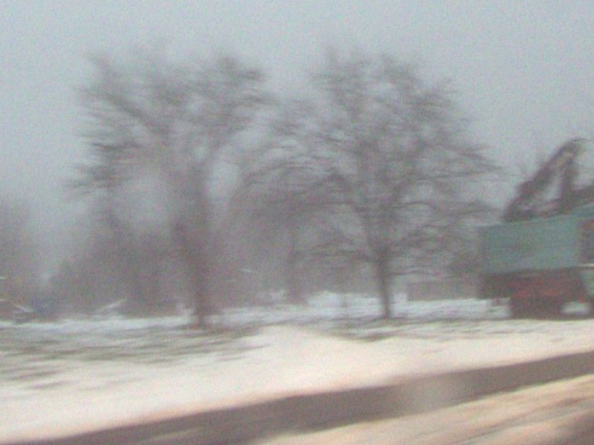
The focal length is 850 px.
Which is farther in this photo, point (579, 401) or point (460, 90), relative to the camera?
point (460, 90)

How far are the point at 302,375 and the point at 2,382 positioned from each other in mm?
2954

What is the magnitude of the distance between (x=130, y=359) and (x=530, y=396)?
406 centimetres

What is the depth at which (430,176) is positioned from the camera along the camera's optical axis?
18.4 metres

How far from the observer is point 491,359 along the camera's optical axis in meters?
10.6

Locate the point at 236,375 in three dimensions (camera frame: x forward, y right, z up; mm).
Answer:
(8205, -606, -1441)

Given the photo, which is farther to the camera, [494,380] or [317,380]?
[494,380]

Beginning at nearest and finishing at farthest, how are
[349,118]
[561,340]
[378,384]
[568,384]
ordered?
[378,384] → [568,384] → [561,340] → [349,118]

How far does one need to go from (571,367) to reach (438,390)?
2.32m

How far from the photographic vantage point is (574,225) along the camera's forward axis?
17677 millimetres

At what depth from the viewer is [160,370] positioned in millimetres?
8387

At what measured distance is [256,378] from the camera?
8206 mm

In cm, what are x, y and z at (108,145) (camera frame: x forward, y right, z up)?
(1591, -362, 142)

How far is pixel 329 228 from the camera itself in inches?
865

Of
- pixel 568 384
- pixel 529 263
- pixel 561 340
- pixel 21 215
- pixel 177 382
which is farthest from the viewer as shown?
pixel 529 263

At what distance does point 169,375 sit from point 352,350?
8.11ft

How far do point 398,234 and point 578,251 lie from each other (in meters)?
4.73

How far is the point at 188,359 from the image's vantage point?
29.8ft

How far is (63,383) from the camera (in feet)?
24.1

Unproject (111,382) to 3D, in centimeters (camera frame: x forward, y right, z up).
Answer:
(755, -170, -141)

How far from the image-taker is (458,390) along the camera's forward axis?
842 centimetres

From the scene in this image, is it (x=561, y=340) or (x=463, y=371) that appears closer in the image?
(x=463, y=371)

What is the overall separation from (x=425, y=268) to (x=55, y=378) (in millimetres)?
14330
